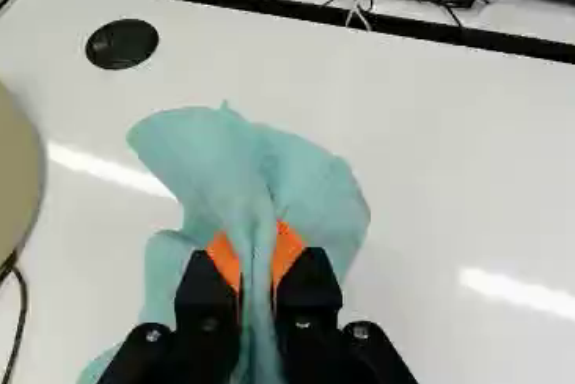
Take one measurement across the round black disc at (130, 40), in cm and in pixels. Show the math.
Real size ≈ 8.9 cm
Opposite edges: (86, 56), (156, 32)
Size in the image = sqrt((156 - 86)^2 + (56 - 32)^2) = 74 px
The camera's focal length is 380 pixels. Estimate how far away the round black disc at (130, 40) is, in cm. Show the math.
Distance from the camera = focal length * real size / size in the image = 380 * 8.9 / 74 = 45.7 cm
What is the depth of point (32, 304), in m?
0.308
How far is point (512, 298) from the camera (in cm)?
29.5
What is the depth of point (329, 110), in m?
0.393
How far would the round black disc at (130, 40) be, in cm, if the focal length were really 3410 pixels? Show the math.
Distance from the camera = focal length * real size / size in the image = 3410 * 8.9 / 74 = 410.1 cm
